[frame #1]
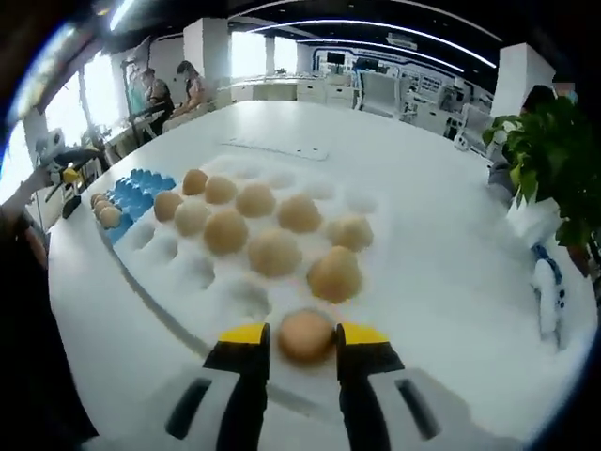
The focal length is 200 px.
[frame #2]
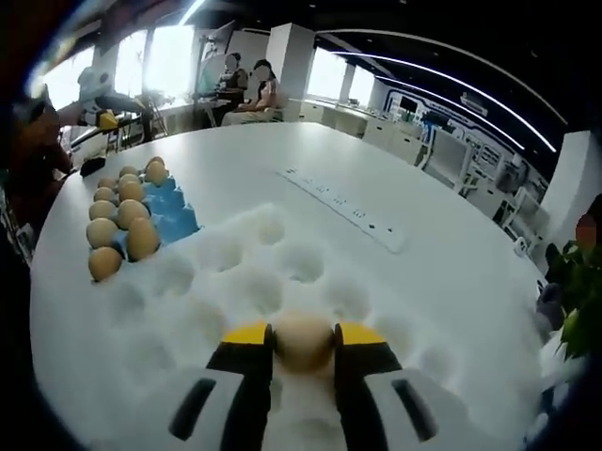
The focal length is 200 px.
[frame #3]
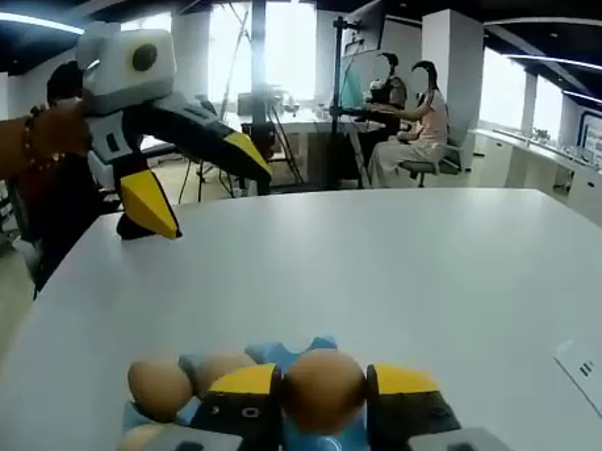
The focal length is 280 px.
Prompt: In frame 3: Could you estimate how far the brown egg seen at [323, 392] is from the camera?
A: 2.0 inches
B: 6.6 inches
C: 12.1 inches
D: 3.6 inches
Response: D

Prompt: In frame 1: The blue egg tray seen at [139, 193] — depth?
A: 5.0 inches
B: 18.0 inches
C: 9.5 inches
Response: C

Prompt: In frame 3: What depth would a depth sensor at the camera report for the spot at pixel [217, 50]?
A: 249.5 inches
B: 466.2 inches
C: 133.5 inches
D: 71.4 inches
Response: C

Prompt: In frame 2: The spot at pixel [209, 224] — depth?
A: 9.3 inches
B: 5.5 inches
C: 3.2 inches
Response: A

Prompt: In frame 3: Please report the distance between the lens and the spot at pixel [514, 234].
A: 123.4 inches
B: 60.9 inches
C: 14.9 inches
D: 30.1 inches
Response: C

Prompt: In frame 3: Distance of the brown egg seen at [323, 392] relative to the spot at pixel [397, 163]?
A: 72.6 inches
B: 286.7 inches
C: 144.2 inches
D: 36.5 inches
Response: A

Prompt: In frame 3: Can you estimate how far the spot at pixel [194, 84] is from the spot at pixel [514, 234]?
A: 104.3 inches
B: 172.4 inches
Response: B

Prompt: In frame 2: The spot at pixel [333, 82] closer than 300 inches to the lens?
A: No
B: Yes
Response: B

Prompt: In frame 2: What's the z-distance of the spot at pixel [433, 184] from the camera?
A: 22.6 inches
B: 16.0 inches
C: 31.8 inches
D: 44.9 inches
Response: A

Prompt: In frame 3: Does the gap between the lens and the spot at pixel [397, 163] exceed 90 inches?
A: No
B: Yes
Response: A

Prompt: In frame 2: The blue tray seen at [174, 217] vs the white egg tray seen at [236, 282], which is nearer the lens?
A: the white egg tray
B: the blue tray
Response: A

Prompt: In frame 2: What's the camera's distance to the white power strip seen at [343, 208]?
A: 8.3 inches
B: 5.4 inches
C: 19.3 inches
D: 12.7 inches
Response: D

